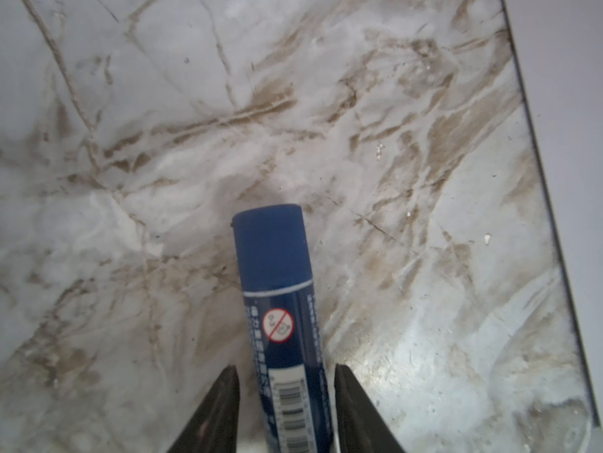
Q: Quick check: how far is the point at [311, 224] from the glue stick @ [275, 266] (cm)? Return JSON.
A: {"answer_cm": 3.1}
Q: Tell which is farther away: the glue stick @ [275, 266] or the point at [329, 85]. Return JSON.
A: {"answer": "point at [329, 85]"}
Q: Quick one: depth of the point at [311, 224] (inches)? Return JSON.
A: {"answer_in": 4.2}
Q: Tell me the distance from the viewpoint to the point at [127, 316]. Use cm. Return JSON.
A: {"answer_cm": 9.5}
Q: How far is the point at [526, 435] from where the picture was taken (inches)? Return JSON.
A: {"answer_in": 4.4}
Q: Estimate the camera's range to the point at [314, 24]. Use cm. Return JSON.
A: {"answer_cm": 11.0}
